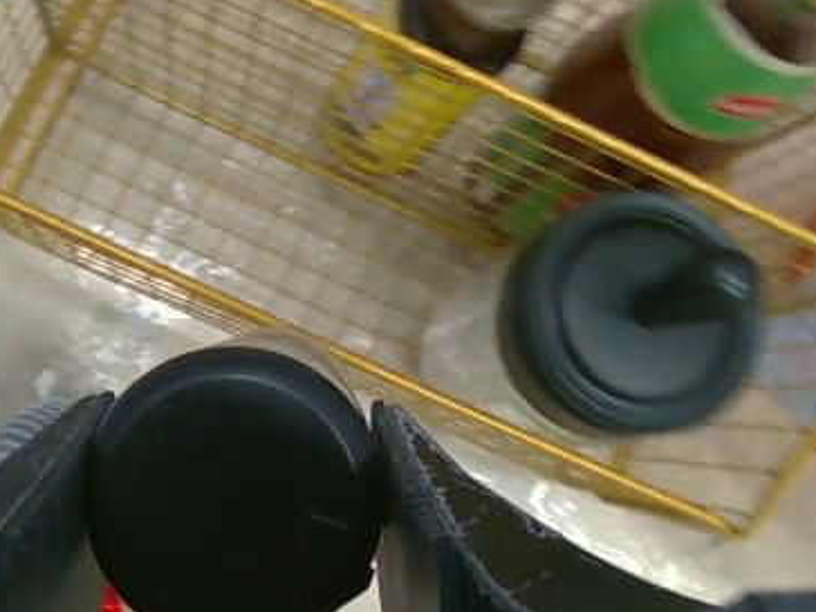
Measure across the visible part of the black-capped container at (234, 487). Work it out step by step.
Actual size ~ 4.0 cm
Opposite edges: (92, 545), (375, 451)
Size in the image = sqrt((375 - 92)**2 + (545 - 451)**2) = 298 px
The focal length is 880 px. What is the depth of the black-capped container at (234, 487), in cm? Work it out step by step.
Distance = focal length * actual size / size in the image = 880 * 4.0 / 298 = 11.8 cm
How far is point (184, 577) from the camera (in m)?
0.114
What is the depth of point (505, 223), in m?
0.301
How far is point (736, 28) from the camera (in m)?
0.176
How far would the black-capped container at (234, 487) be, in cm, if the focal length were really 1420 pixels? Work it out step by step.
Distance = focal length * actual size / size in the image = 1420 * 4.0 / 298 = 19.1 cm
